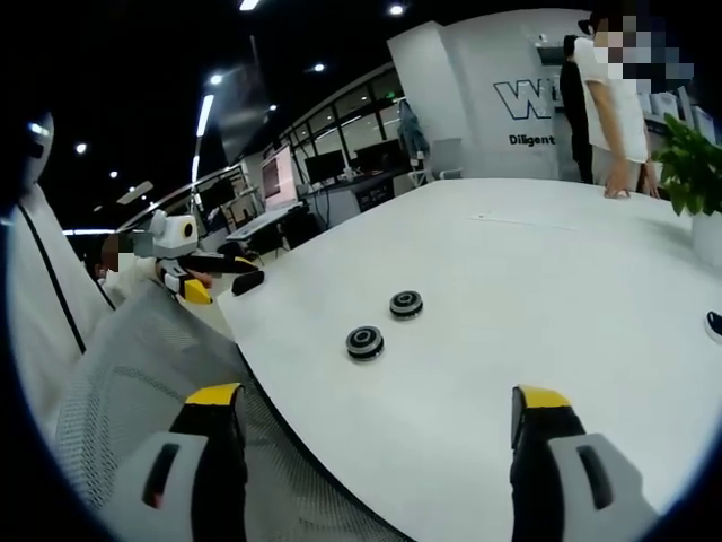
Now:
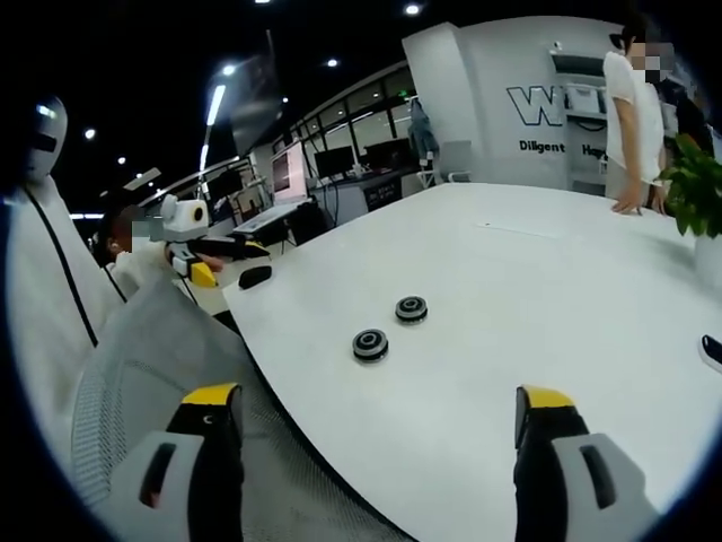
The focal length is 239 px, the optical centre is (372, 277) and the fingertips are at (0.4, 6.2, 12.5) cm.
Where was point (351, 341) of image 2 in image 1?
[345, 339]
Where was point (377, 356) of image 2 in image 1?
[372, 354]
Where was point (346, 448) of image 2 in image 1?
[342, 451]
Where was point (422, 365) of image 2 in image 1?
[419, 360]
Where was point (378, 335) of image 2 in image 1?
[372, 332]
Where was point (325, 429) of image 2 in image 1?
[320, 432]
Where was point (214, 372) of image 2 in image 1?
[208, 377]
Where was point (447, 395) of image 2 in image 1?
[446, 391]
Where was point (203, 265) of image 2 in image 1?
[196, 282]
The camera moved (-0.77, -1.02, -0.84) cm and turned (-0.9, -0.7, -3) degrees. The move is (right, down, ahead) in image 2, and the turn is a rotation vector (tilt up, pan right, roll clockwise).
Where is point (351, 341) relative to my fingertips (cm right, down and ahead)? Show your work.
Same point in image 1: (345, 339)
Lens distortion: small
With the camera's turn undone = (345, 339) rotated by (0.9, 0.7, 3) degrees = (345, 334)
Parallax in y = 334 - 341 = -7 px, too small to triangulate
Depth by eye ~ 31.0 cm
Right of the camera ~ -2.8 cm
Down from the camera ~ 8.6 cm
From the fingertips = (right, down, depth) - fingertips = (-2.8, 8.6, 31.0) - (0.4, 6.2, 12.5) = (-3.2, 2.4, 18.5) cm
Between the fingers? no
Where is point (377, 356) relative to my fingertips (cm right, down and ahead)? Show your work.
Same point in image 1: (372, 354)
Lens distortion: small
With the camera's turn undone = (372, 354) rotated by (0.9, 0.7, 3) degrees = (371, 350)
Parallax in x = 371 - 377 = -6 px, too small to triangulate
Depth by eye ~ 26.5 cm
Right of the camera ~ 0.7 cm
Down from the camera ~ 9.1 cm
From the fingertips = (right, down, depth) - fingertips = (0.7, 9.1, 26.5) - (0.4, 6.2, 12.5) = (0.3, 2.9, 14.0) cm
Between the fingers? no
